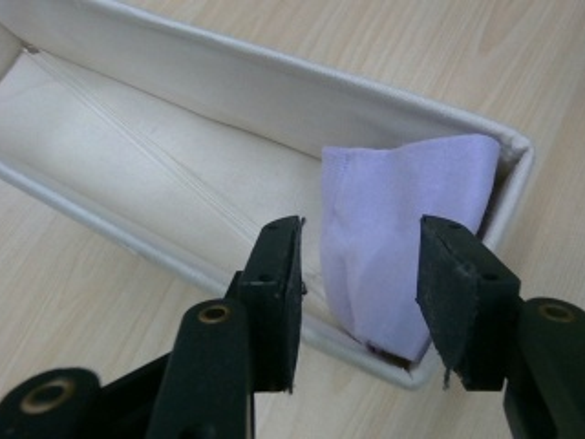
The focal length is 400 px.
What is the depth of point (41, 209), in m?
0.292
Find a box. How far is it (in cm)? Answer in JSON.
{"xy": [158, 125], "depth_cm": 28.1}
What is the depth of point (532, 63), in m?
0.266
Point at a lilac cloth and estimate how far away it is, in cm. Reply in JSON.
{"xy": [436, 169], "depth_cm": 14.8}
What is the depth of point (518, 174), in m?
0.138
